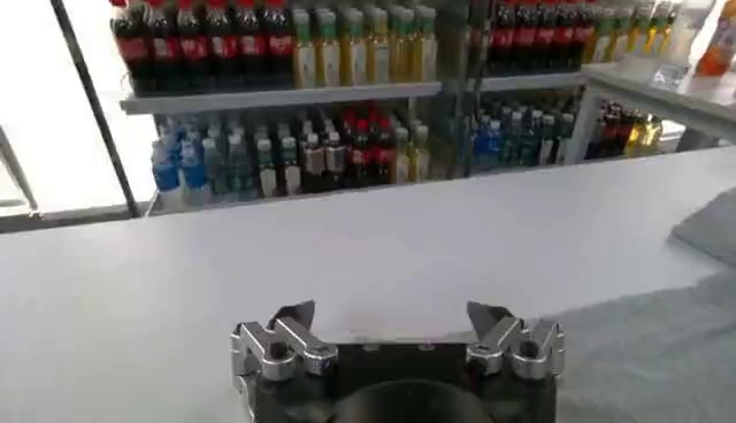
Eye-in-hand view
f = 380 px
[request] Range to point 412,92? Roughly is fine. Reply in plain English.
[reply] Point 412,92 sits about 1.15 meters away.
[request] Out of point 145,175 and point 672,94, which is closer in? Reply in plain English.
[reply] Pretty sure it's point 672,94.
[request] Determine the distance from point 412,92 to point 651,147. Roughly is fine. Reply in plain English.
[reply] It's about 1.04 meters.
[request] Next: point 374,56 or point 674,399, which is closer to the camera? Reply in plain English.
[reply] Point 674,399 is closer to the camera.
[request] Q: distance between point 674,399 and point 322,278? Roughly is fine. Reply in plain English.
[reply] The distance is about 0.24 meters.
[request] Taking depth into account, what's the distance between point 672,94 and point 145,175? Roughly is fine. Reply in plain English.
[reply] Just about 1.91 meters.
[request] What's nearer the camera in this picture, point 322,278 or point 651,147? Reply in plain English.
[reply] It's point 322,278.
